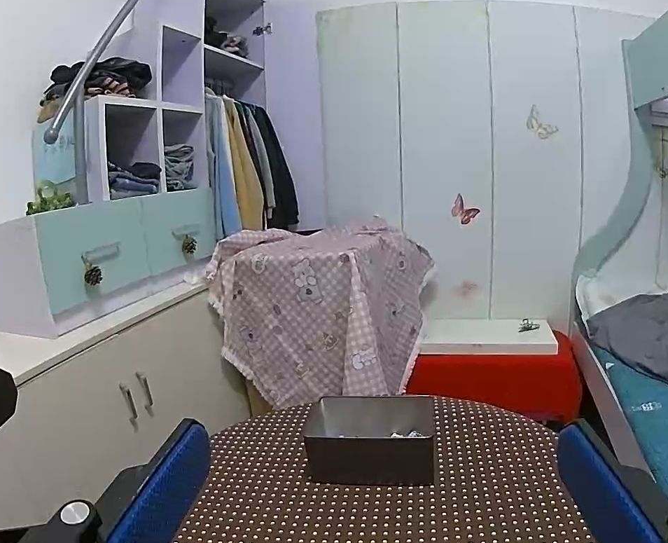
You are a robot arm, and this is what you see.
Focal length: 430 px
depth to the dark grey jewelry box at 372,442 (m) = 0.42
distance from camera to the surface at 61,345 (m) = 0.82
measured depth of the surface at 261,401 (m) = 1.43
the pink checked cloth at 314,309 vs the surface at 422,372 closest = pink checked cloth at 314,309
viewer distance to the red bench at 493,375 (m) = 1.53
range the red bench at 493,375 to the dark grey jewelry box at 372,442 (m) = 1.25
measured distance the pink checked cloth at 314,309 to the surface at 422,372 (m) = 0.59
